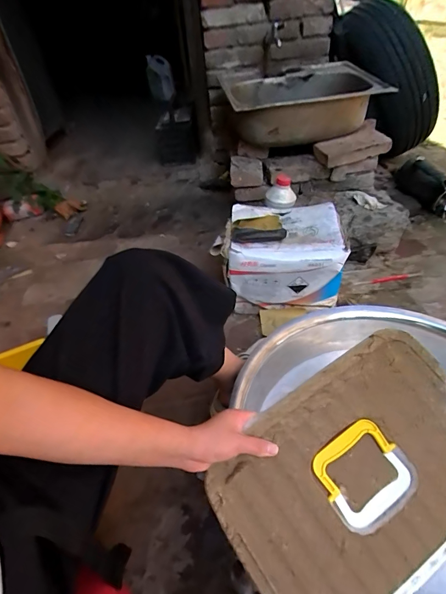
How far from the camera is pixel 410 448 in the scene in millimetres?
500

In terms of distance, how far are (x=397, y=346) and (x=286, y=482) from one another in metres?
0.251

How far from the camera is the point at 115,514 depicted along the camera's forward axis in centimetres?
73.0

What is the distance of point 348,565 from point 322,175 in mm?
1122

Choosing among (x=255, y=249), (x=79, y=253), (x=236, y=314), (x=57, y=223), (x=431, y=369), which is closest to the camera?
(x=431, y=369)

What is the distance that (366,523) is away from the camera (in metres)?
0.472

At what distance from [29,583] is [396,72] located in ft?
6.062

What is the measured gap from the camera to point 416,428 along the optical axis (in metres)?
0.506

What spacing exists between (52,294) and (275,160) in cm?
91.1

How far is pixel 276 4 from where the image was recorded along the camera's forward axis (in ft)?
4.371

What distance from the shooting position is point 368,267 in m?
1.218

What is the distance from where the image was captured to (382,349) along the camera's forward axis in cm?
53.2

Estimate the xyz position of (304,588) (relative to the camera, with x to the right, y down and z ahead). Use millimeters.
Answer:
(99, 354, 440)

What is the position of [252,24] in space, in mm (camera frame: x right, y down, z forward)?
(117, -1083, 1436)

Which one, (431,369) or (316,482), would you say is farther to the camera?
(431,369)

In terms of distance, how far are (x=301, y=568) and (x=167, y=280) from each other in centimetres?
40.7

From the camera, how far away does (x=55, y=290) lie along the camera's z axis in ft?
4.139

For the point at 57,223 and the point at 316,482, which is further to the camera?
the point at 57,223

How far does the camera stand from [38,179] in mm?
1674

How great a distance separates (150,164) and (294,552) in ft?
5.554

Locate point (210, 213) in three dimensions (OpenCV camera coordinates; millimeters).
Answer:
(-56, -363, 1568)

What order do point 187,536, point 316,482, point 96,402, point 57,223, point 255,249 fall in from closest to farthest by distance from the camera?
point 96,402
point 316,482
point 187,536
point 255,249
point 57,223
